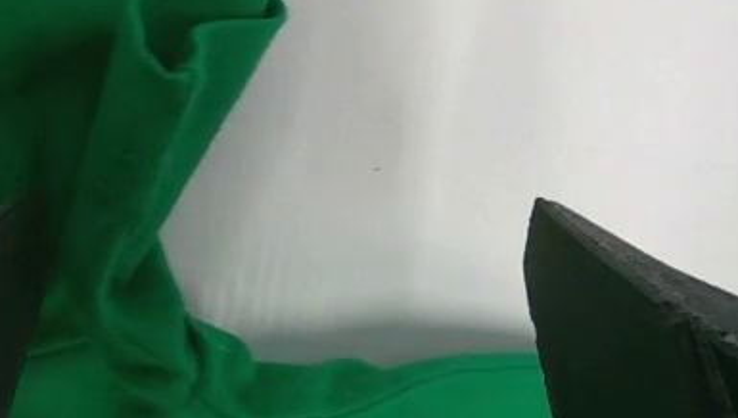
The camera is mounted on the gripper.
What is the depth value of the spot at pixel (x=64, y=369), in cm? Reply in plain English.
=> Its depth is about 16.1 cm.
The spot at pixel (x=160, y=323) or the spot at pixel (x=290, y=209): which one is nearer the camera? Reply in plain English.
=> I'd say the spot at pixel (x=160, y=323).
camera distance: the spot at pixel (x=671, y=380) less than the spot at pixel (x=549, y=123)? Answer yes or no.
=> yes
Can you tell how far the spot at pixel (x=480, y=56) is from the camera, in cm? Reply in plain English.
=> Looks like 22.4 cm.
Compute the depth of the spot at pixel (x=309, y=98) in camera coordinates. I need it in cm. Reply in plain English.
=> Its depth is about 19.1 cm.
